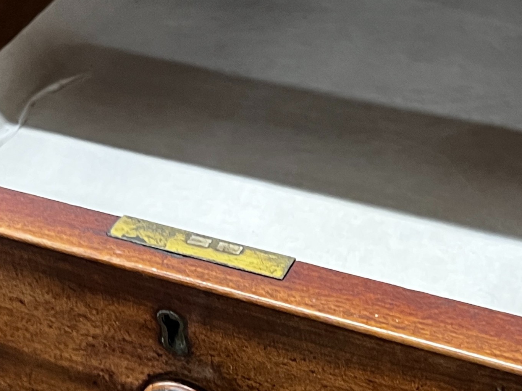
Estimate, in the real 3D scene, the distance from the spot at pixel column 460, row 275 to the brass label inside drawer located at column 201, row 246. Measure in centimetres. 20 cm
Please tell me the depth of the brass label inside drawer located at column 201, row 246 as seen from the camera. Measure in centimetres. 67 cm
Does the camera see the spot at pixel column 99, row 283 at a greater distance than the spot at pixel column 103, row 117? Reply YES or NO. NO
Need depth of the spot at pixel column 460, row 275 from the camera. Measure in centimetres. 84 cm
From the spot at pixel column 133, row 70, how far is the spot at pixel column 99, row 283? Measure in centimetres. 33 cm
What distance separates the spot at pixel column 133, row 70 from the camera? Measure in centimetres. 99 cm
